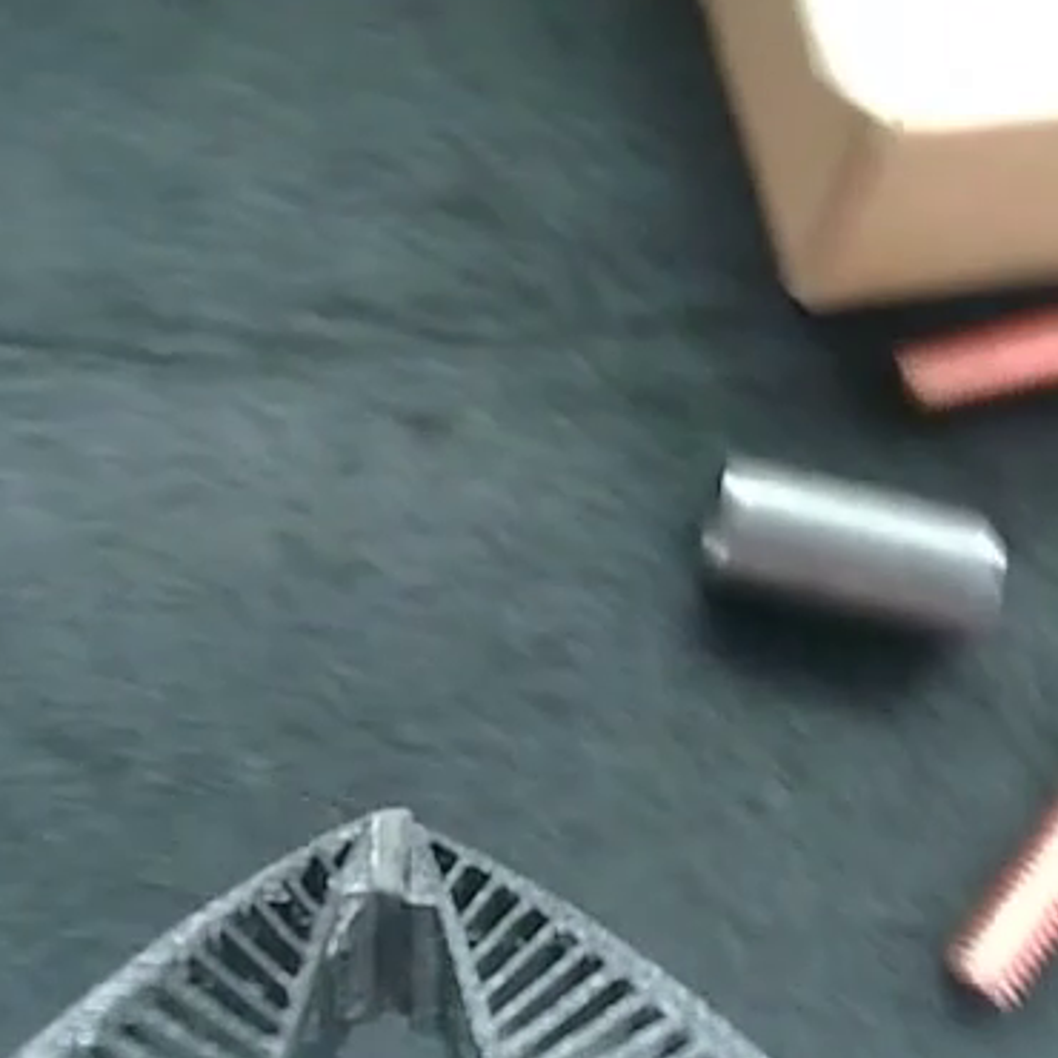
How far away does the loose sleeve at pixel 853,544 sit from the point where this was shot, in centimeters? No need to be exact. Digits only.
15
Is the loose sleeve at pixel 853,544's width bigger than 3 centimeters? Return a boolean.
False
